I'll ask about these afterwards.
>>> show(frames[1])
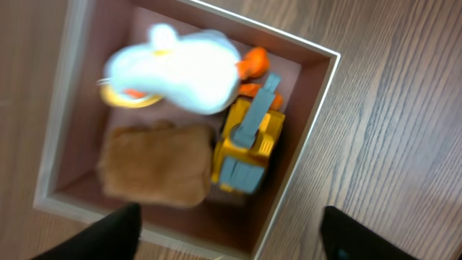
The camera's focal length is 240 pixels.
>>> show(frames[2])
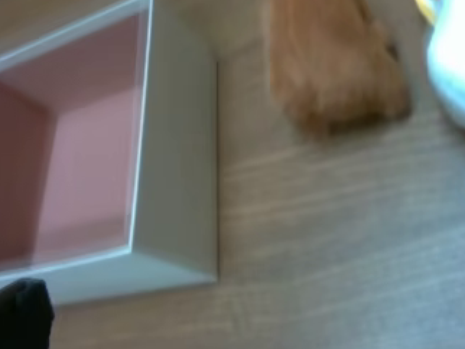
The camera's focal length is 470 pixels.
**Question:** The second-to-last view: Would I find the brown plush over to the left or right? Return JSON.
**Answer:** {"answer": "left"}

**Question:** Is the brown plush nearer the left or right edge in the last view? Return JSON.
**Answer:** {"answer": "right"}

